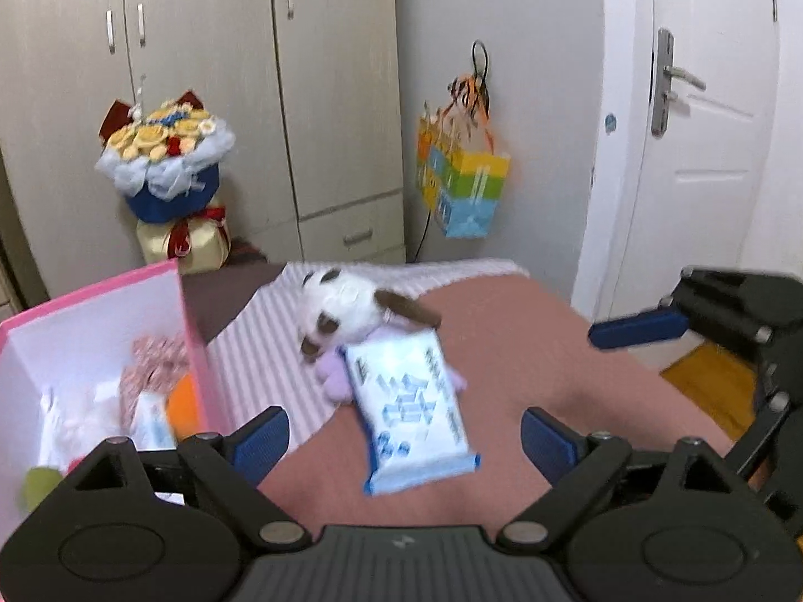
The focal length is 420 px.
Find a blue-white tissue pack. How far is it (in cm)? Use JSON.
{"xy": [403, 393], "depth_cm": 30.0}
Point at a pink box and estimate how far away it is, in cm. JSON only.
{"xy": [69, 342], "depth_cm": 29.9}
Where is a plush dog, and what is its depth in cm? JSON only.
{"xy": [345, 310], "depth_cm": 33.8}
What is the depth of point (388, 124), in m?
1.075
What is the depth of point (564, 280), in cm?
77.7
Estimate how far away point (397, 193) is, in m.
1.211
